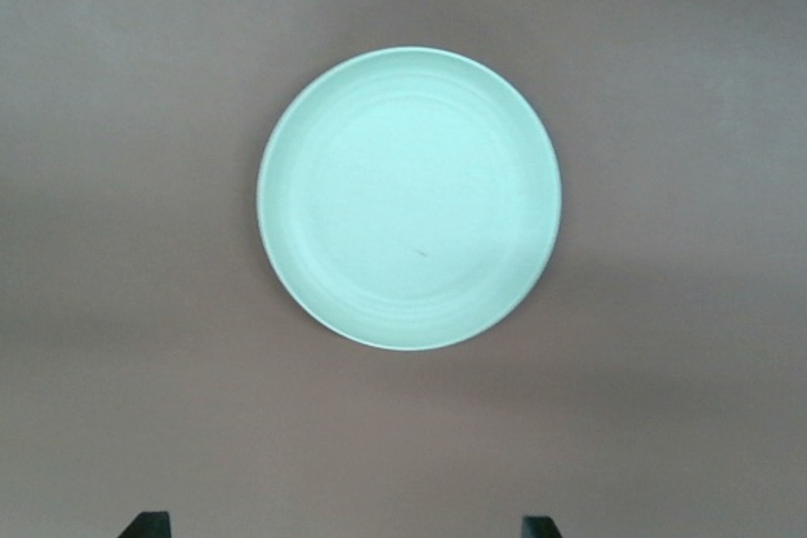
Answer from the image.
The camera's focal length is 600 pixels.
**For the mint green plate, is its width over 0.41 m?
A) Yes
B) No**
B

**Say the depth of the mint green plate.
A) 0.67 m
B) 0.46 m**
B

